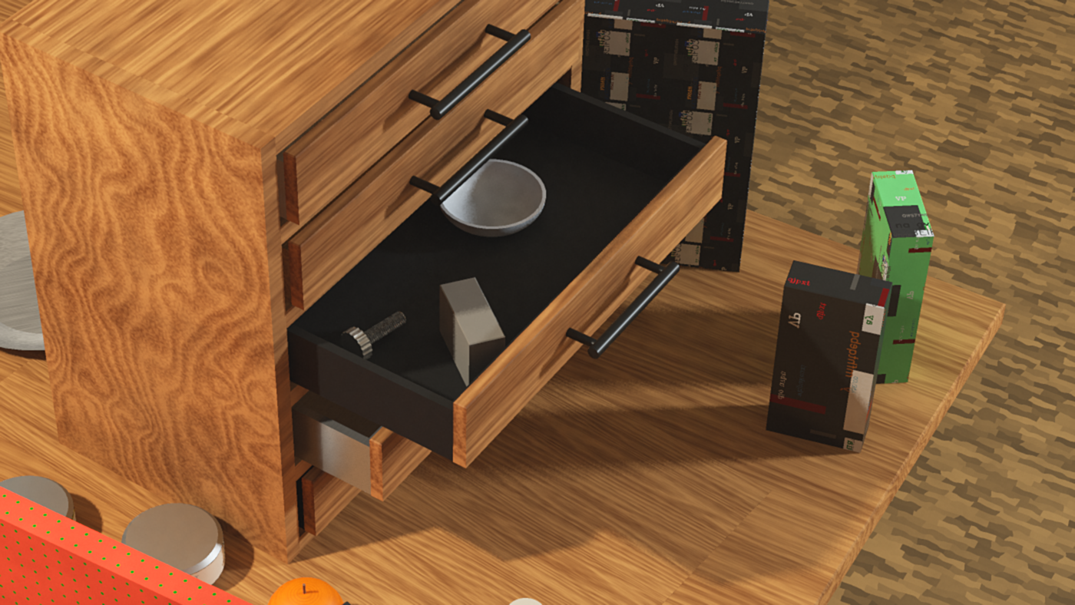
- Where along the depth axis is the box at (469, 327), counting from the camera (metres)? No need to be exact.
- 1.9 m
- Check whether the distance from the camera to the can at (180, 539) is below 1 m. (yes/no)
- no
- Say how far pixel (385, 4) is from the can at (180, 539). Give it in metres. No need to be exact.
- 0.5 m
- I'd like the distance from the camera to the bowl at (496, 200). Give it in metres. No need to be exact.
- 2.1 m
